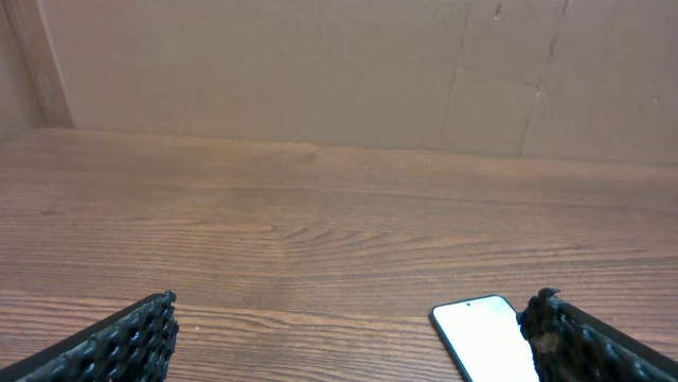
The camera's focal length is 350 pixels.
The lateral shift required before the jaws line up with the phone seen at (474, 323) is 4.5 in to the right.
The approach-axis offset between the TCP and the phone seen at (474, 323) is 5.6 in.
